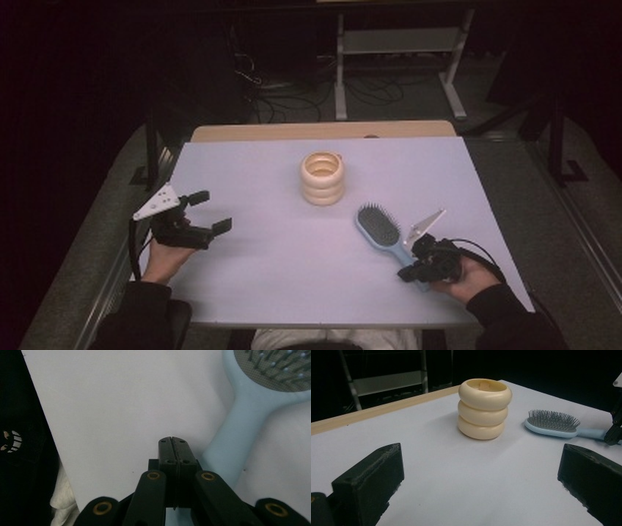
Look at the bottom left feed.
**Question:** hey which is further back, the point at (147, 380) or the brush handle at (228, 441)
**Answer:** point at (147, 380)

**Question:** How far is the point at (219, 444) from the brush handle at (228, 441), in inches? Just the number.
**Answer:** 0.6

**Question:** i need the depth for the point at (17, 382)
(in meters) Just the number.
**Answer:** 0.181

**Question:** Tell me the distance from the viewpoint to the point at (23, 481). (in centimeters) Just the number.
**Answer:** 16.5

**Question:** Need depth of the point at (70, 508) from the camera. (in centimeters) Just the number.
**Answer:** 20.1

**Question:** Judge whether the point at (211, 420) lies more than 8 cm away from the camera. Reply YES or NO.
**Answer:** YES

